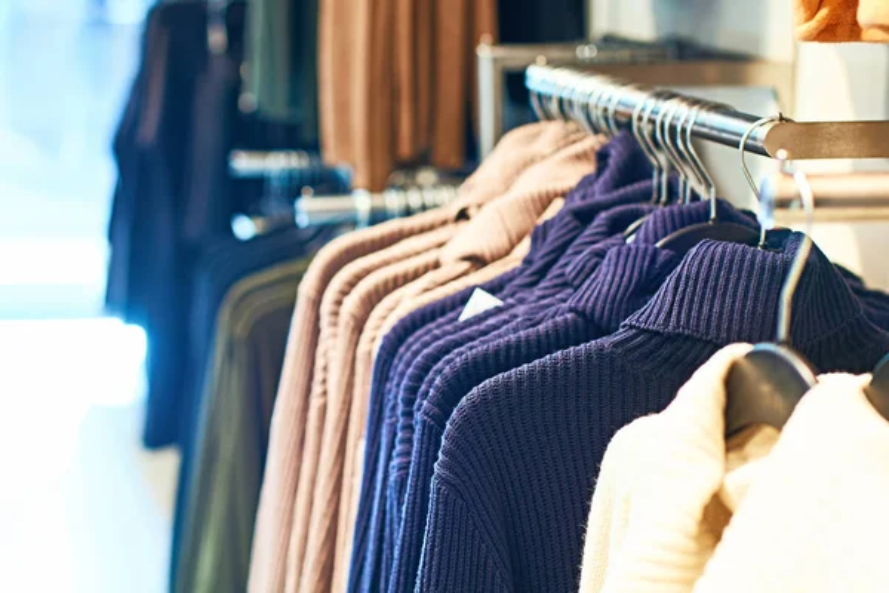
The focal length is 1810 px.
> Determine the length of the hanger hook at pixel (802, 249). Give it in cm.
12.1 cm
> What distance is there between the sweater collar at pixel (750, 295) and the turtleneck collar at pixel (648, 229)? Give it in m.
0.184 m
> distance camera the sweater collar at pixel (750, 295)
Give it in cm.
125.2 cm
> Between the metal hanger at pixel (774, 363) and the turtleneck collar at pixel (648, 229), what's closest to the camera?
the metal hanger
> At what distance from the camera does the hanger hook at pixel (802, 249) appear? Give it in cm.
115.1 cm
